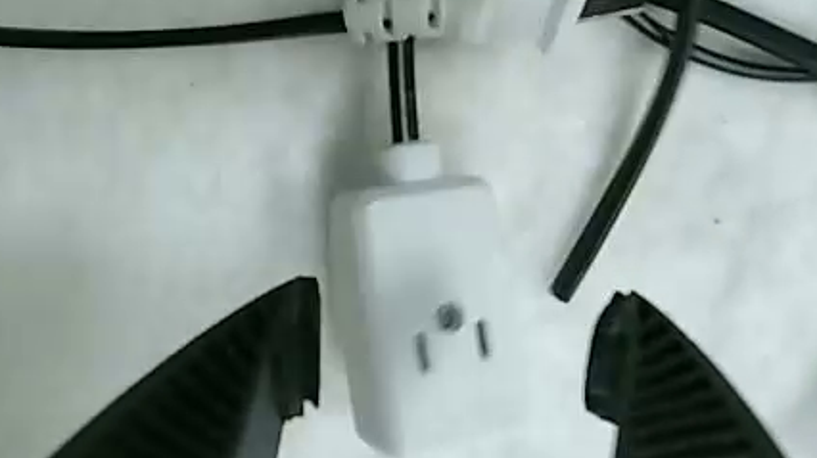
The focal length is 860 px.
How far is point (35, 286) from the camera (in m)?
0.172
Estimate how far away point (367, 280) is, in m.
0.156
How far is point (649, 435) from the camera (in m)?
0.098
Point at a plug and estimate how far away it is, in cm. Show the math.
Pixel: (422, 307)
Opposite edges: (392, 149), (452, 440)
Apparent size = √((452 − 392)² + (440 − 149)²) = 297 px
Actual size ≈ 5.6 cm
Distance = focal length × actual size ÷ apparent size = 860 × 5.6 ÷ 297 = 16.2 cm
